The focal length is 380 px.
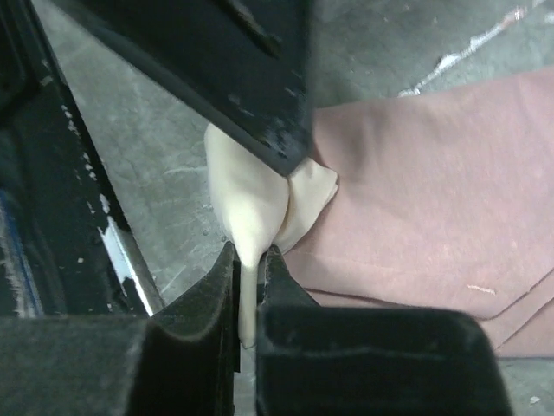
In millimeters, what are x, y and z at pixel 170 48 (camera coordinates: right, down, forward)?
(-24, -35, 82)

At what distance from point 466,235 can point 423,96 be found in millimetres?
57

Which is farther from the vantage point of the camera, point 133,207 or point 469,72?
point 133,207

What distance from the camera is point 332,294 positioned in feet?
0.486

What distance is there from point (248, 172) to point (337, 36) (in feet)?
0.262

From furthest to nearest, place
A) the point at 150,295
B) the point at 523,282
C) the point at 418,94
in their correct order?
1. the point at 150,295
2. the point at 418,94
3. the point at 523,282

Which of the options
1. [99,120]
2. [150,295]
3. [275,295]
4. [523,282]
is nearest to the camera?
[275,295]

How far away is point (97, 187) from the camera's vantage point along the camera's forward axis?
19.5 cm

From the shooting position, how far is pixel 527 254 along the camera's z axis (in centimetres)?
12.9

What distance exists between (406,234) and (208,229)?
8.5 centimetres

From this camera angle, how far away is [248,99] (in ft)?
0.317

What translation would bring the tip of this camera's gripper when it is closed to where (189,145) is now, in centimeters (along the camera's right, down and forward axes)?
(-3.5, -4.8, 3.2)

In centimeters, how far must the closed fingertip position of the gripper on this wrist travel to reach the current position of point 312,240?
2.3

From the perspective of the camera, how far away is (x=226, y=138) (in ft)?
0.455

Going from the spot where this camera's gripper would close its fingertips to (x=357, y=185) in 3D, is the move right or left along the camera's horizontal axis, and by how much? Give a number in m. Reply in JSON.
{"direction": "right", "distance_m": 0.040}

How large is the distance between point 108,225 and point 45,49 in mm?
127

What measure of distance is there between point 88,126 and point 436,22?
18.1cm

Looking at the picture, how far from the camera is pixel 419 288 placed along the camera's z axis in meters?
0.138

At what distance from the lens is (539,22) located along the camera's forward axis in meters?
0.140

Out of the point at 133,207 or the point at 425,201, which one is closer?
the point at 425,201

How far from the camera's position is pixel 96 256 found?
18.7 centimetres

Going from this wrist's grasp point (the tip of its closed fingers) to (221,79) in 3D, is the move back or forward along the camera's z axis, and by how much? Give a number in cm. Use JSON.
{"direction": "back", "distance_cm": 5.8}

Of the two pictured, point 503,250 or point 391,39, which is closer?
point 503,250

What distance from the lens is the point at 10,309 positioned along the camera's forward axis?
0.193 metres

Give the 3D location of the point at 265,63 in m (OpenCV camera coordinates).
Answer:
(-0.003, -0.037, 0.095)

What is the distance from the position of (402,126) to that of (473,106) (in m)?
0.026

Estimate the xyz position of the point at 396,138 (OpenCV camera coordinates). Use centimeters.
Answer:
(4.8, -2.8, 15.0)
